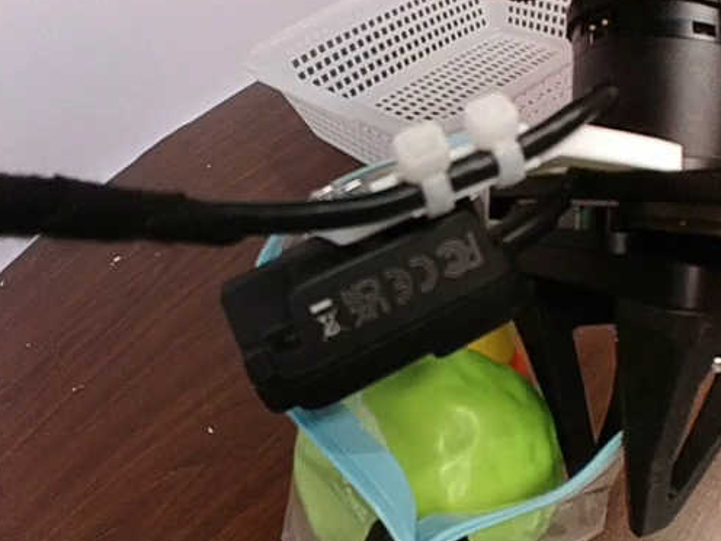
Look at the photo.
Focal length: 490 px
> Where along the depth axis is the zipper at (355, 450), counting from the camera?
about 9.4 centimeters
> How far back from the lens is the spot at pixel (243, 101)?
about 58.8 centimeters
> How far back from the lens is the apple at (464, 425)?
about 10.4 centimeters
